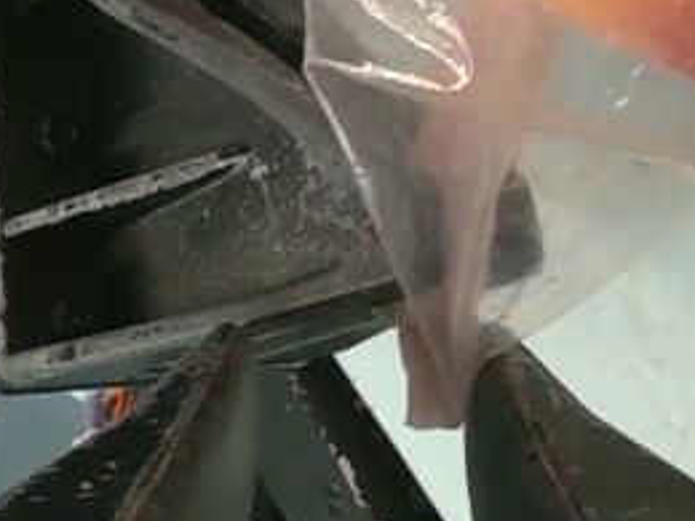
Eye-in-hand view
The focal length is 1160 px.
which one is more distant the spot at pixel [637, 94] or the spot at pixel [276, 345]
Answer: It would be the spot at pixel [276, 345].
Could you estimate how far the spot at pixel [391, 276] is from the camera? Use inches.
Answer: Close to 5.3 in.
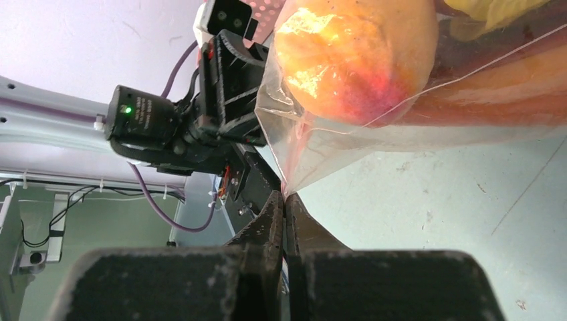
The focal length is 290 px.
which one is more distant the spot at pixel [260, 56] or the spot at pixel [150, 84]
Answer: It would be the spot at pixel [150, 84].
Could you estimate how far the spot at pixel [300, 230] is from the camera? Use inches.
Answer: Close to 3.6 in.
